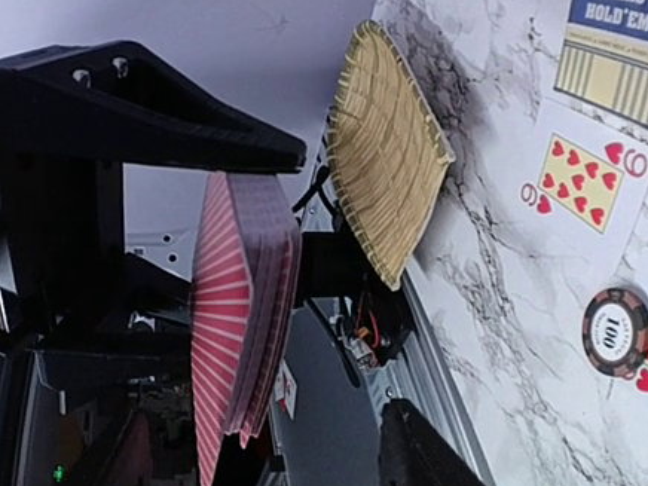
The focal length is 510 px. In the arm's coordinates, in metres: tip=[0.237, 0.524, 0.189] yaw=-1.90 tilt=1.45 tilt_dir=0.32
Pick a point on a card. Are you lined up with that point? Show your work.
Card: at (586, 192)
Spot straight below the gripper: (266, 429)
Gap right in the image ≈ -0.058 m (as if seen from straight overhead; perspective puts the point's pixel right of the landing spot)
Gap up in the image ≈ 0.089 m
Image right, in the arm's axes = (cos(yaw), sin(yaw)) = (cos(-1.90), sin(-1.90)) = (-0.323, -0.946)
Image up, in the arm's axes = (-sin(yaw), cos(yaw)) = (0.946, -0.323)
Move = gap right * image right + gap up * image up = -0.058 * (-0.323, -0.946) + 0.089 * (0.946, -0.323) = (0.103, 0.026) m
Goal = tip + move = (0.237, 0.524) + (0.103, 0.026) = (0.340, 0.550) m
Length of the move = sqrt(0.103^2 + 0.026^2) = 0.106 m
Lined up (within 0.02 m)? 0.106 >= 0.02, so no
